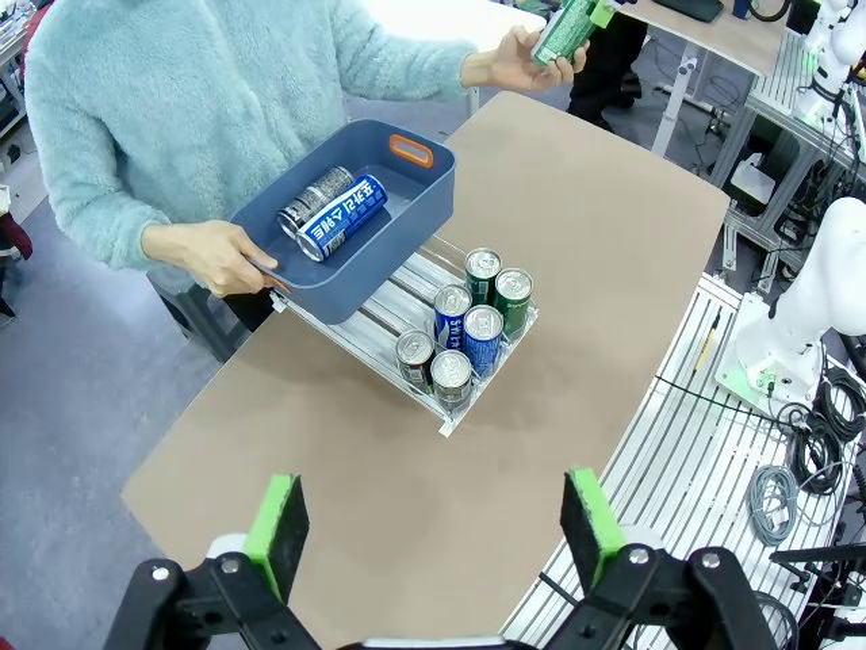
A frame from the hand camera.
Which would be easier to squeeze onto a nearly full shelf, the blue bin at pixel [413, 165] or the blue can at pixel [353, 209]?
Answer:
The blue can
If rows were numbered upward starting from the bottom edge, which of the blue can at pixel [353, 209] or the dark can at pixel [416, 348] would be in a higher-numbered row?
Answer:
The blue can
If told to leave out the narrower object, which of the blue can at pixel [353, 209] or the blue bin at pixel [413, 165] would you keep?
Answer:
The blue bin
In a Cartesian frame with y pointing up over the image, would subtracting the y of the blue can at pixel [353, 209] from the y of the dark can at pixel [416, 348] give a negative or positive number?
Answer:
Negative
